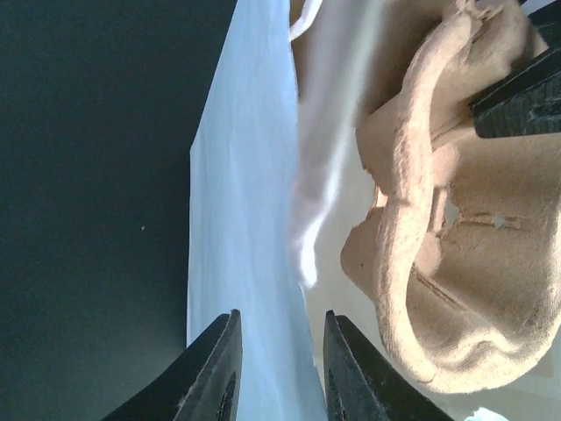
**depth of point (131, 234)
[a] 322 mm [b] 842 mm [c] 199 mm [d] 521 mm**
a

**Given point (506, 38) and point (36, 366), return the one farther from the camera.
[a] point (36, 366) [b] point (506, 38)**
a

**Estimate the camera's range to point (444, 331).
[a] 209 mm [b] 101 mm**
b

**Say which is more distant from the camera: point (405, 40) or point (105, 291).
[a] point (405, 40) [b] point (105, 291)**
b

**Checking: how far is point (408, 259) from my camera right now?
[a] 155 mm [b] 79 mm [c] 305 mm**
b

